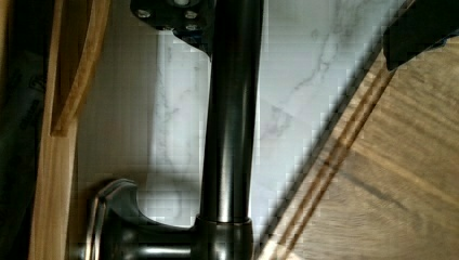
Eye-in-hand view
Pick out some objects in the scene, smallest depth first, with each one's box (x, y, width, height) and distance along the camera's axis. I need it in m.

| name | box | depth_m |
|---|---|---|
| brown wooden board | [0, 0, 12, 107] | 0.099 |
| brown wooden board | [260, 39, 199, 220] | 0.205 |

